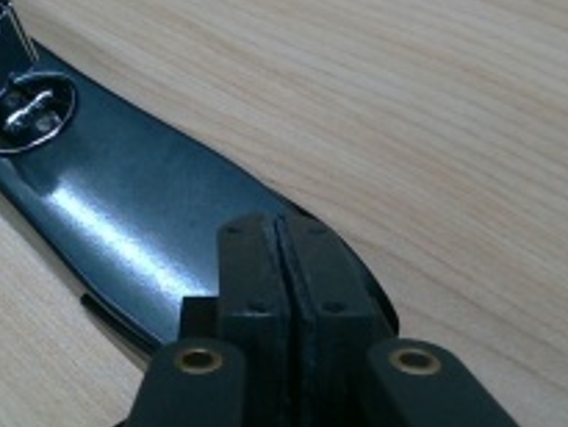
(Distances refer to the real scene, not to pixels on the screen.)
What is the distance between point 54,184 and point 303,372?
0.097m

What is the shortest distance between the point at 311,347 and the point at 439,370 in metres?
0.015

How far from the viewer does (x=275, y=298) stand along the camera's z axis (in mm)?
78

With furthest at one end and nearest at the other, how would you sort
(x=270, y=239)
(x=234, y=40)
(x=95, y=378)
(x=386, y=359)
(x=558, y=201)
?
(x=234, y=40)
(x=558, y=201)
(x=95, y=378)
(x=270, y=239)
(x=386, y=359)

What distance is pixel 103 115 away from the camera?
0.516ft

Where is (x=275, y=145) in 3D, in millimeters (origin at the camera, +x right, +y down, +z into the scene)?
(-3, -19, 171)

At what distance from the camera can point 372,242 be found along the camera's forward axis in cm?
15.5

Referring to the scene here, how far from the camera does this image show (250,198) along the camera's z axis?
14.5 centimetres

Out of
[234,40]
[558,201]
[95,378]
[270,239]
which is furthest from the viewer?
[234,40]

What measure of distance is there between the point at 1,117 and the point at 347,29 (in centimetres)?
10.8

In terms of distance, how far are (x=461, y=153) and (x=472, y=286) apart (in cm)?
3.9

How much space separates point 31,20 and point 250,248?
0.500ft

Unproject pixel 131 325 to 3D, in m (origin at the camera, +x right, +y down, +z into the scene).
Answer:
(-0.034, 0.025, 0.130)

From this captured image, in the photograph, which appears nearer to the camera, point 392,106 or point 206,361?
point 206,361

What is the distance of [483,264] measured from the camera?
0.152 metres

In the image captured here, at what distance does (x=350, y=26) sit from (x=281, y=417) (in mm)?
146

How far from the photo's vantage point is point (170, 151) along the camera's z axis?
0.151 metres

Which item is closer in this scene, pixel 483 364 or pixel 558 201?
pixel 483 364

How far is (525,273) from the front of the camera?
0.151m

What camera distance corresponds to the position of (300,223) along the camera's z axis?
9.9 centimetres

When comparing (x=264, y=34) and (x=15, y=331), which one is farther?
(x=264, y=34)

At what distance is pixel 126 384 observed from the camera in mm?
136

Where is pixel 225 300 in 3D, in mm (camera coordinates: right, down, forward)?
(-8, 11, 76)
